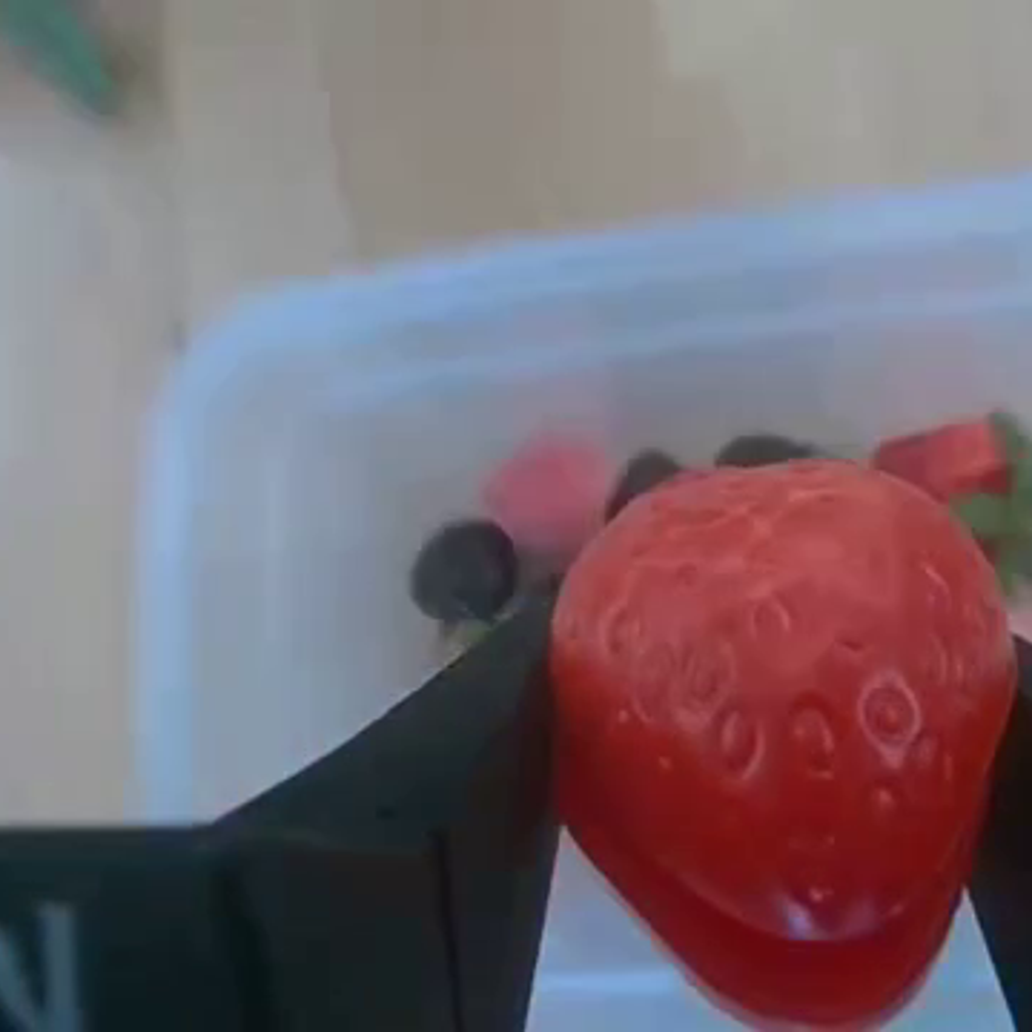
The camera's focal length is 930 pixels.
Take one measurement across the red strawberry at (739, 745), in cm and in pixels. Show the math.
Actual size ~ 4.0 cm
Edges: (557, 745), (999, 745)
Apparent size = 999 - 557 = 442 px
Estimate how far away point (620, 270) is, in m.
0.154
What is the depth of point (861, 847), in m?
0.076
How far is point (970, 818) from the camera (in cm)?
8.0
